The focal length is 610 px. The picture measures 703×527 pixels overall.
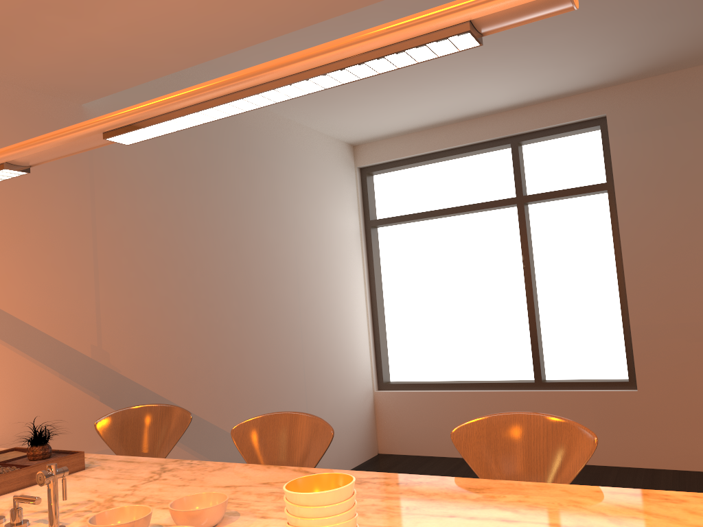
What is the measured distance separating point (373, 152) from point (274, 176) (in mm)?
1486

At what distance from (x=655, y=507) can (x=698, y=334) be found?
12.3 ft

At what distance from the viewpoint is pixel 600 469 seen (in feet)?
15.5

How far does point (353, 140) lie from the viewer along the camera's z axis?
582 cm

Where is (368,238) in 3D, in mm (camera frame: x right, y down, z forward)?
(166, -248, 6020)

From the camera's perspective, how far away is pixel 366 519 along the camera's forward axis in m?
1.37

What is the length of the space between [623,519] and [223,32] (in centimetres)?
228

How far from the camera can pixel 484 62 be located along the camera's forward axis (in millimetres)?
4158

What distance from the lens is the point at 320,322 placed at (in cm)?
513

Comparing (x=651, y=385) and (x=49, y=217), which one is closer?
(x=49, y=217)

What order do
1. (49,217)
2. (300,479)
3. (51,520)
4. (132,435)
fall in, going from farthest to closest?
(49,217), (132,435), (51,520), (300,479)

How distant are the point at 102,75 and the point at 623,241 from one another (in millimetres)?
3890

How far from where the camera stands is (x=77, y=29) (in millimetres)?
2438

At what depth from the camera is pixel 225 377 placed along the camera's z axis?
13.2 ft

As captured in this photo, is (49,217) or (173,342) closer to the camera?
(49,217)

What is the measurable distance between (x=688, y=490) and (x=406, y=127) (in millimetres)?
3592

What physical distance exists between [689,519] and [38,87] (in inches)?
124

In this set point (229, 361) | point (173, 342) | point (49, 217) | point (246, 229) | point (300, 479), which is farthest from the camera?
point (246, 229)

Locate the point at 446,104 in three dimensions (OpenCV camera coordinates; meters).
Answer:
(0.78, -1.30, 4.99)

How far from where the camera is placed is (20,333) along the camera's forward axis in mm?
2825

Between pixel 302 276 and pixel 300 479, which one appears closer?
pixel 300 479

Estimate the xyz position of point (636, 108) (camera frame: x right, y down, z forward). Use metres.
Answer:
(2.23, -1.21, 4.76)

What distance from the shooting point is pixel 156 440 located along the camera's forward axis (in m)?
2.60
